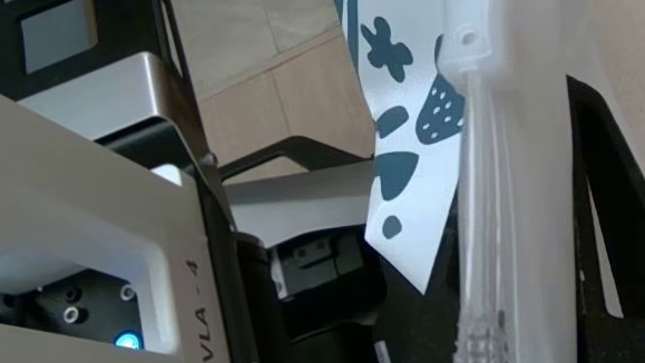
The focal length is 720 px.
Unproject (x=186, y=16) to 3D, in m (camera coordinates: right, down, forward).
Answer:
(-0.245, -0.310, 1.394)

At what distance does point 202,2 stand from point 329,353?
792 mm

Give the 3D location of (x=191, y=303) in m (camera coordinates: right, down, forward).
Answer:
(-0.070, 0.067, 0.433)

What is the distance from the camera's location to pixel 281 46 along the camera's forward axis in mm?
1277

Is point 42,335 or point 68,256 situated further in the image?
point 68,256

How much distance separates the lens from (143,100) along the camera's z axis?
0.502m

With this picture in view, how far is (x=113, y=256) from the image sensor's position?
0.413 metres

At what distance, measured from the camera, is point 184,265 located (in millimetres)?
440

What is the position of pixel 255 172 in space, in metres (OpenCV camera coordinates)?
(-0.078, -0.014, 0.930)

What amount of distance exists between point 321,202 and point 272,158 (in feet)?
0.370

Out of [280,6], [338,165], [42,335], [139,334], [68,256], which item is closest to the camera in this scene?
[42,335]

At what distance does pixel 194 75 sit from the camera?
1343 mm

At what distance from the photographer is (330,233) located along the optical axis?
858 millimetres

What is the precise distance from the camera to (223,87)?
1303 millimetres

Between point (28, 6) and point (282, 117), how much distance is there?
66.9 centimetres

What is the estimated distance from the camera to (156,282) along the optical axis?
0.421 meters

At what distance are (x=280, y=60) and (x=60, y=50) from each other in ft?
2.396

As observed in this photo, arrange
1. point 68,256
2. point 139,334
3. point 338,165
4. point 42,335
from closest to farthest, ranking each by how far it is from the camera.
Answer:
point 42,335, point 68,256, point 139,334, point 338,165

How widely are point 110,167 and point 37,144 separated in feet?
0.188

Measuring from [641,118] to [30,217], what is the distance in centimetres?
26.5

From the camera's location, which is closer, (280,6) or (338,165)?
(338,165)

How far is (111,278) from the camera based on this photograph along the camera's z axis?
0.495 meters

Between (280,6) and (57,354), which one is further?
(280,6)
